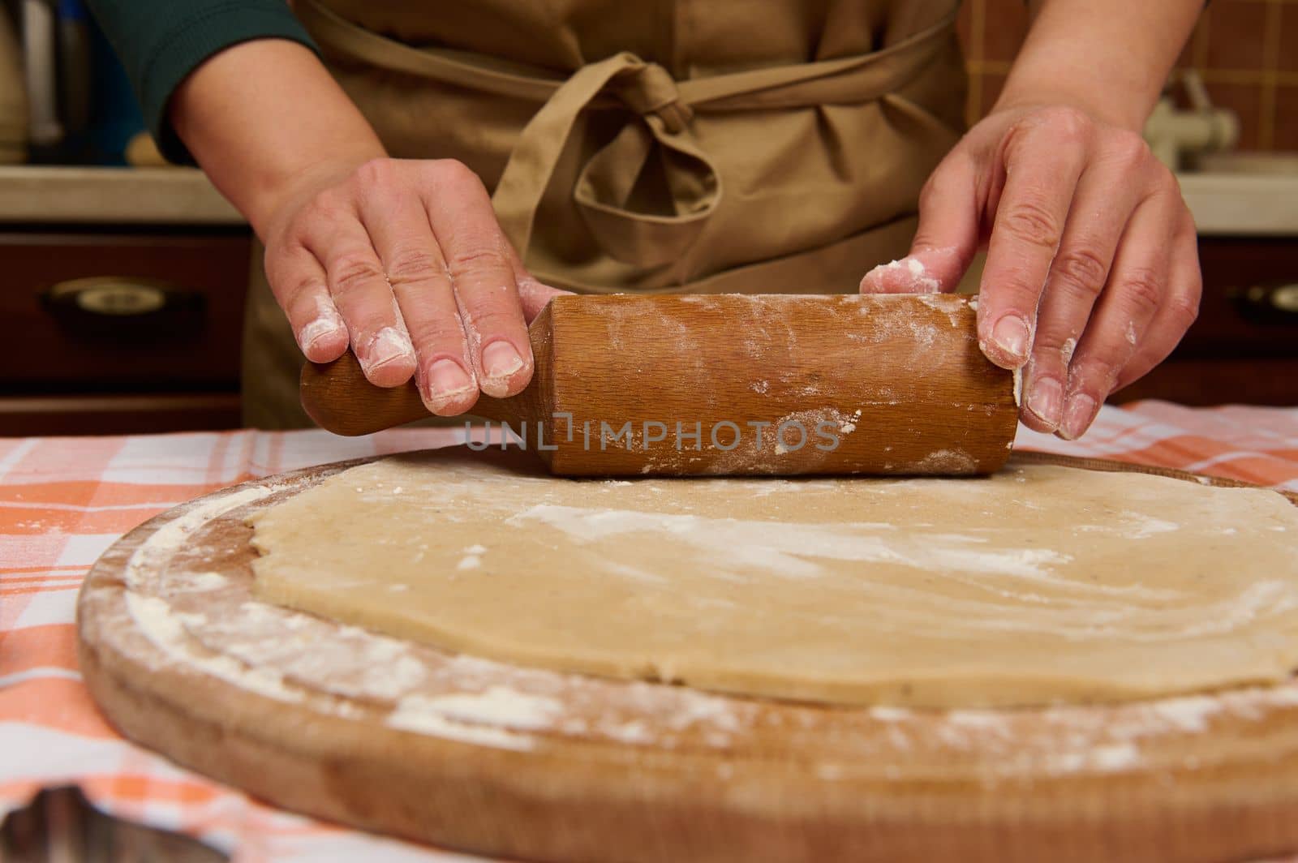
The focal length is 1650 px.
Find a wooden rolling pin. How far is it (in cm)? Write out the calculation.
Pixel: (732, 388)
Edges: (302, 393), (1012, 383)
Apparent size = sqrt((1012 - 302)^2 + (393 - 383)^2) = 710 px
Real size ≈ 25.9 cm
Distance from the camera = focal length * real size / apparent size = 1650 * 25.9 / 710 = 60.2 cm
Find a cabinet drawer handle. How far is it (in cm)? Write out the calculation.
Pixel: (125, 306)
Edges: (40, 302), (203, 313)
Apparent size = sqrt((203 - 40)^2 + (313 - 302)^2) = 163 px
Real size ≈ 9.9 cm
Distance from the camera = focal length * real size / apparent size = 1650 * 9.9 / 163 = 100.2 cm
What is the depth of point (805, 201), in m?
0.769
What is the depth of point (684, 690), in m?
0.435
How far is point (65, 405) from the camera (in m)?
1.008
